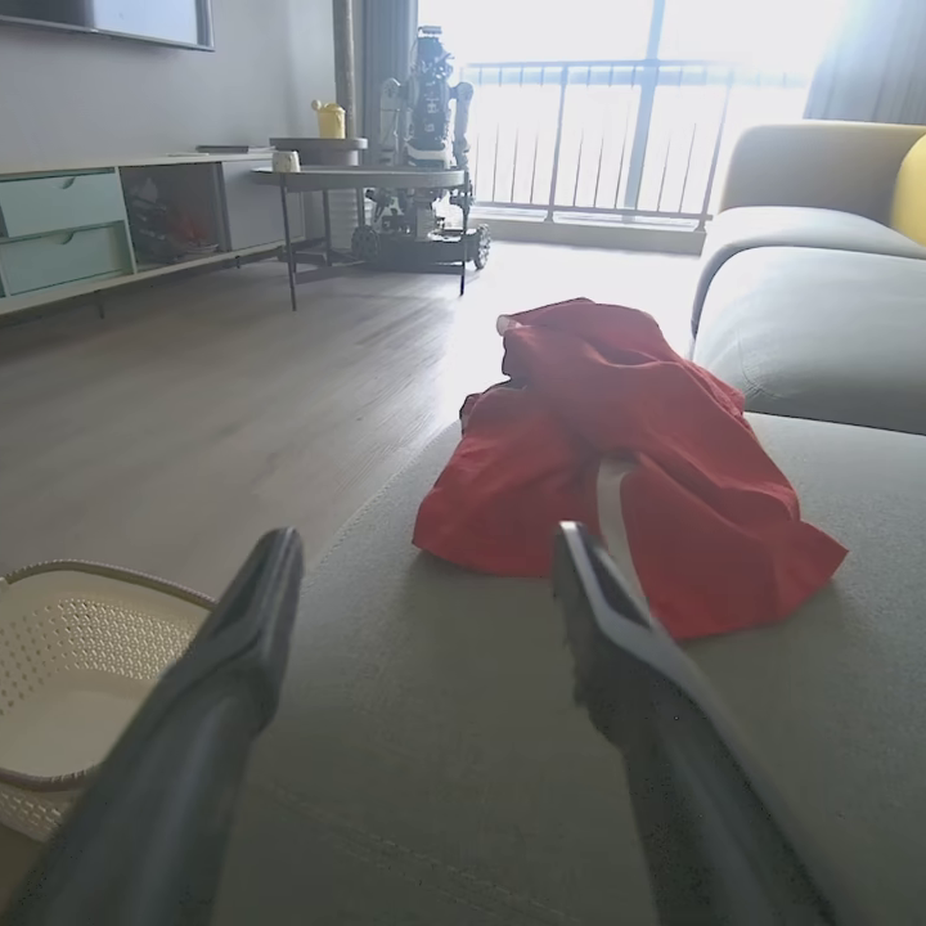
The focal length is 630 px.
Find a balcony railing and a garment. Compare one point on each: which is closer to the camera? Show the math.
Balcony railing: pixel (603, 136), depth ~ 336.9 cm
Garment: pixel (608, 441), depth ~ 34.2 cm
Comparison: 34.2 < 336.9
Closer: garment
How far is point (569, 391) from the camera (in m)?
0.371
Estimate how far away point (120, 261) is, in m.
1.997
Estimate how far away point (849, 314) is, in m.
0.867
